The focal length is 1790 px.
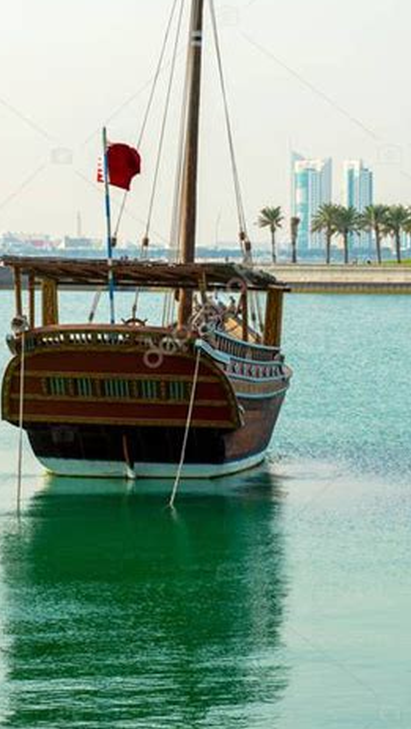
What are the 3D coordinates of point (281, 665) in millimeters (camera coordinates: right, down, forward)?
(803, 3196, 19013)

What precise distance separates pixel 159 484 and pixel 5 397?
3.33m

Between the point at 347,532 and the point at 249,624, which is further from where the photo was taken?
the point at 347,532

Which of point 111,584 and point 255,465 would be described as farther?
point 255,465

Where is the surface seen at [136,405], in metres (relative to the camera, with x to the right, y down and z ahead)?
(-1.23, 0.73, 31.67)

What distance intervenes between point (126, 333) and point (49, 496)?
3708 mm

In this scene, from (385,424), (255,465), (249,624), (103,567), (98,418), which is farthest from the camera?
(385,424)

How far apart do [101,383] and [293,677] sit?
13.7 m

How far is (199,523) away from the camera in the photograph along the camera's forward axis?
30.1 metres

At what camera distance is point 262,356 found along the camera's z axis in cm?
3642

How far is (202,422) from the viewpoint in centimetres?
3257

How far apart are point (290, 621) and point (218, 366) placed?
1028 centimetres

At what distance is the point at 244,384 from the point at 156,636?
43.8 ft

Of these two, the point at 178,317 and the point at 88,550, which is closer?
the point at 88,550

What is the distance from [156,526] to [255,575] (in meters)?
4.18

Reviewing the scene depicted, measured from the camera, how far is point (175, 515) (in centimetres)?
3057

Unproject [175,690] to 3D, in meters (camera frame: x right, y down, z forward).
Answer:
(-0.29, 3.20, 17.53)

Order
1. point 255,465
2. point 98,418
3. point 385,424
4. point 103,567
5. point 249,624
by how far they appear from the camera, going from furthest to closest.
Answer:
1. point 385,424
2. point 255,465
3. point 98,418
4. point 103,567
5. point 249,624

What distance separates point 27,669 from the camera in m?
18.3

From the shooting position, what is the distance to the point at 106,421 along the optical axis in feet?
106

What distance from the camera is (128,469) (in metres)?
33.1

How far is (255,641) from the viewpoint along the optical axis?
20.4 metres

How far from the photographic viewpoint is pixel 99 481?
33519 millimetres
